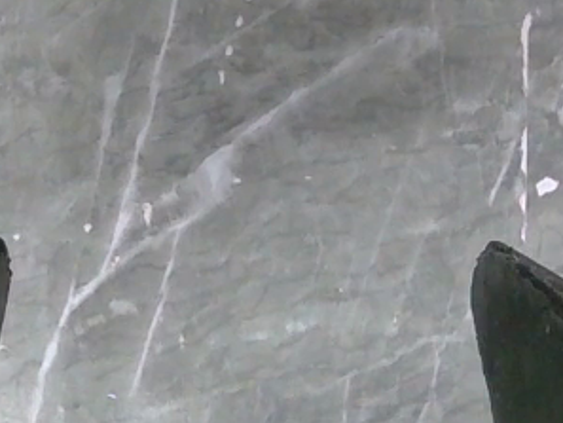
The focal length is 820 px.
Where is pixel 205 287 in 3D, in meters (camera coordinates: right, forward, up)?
(-0.026, 0.283, -0.026)

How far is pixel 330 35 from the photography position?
28.1 centimetres

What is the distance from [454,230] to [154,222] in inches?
4.21

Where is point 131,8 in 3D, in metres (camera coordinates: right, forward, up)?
(-0.050, 0.267, 0.067)

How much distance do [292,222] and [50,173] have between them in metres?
0.084

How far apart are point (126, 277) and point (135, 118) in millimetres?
54

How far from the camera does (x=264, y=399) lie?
291 millimetres

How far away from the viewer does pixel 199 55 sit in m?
0.273

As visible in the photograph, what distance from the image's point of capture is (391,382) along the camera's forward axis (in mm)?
300

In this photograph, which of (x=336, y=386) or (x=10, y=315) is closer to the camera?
(x=10, y=315)

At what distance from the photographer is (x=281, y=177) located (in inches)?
11.16

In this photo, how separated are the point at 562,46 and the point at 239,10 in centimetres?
11.9

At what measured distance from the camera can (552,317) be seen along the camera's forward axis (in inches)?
4.25

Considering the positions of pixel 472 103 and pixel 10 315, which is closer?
pixel 10 315

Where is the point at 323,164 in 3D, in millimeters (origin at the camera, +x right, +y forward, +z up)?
(14, 286, 17)

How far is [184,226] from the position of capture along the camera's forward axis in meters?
0.279

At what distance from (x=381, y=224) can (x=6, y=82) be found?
0.448 feet

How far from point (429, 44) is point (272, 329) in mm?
114

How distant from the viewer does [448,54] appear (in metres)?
0.289

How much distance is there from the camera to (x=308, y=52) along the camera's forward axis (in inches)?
11.02
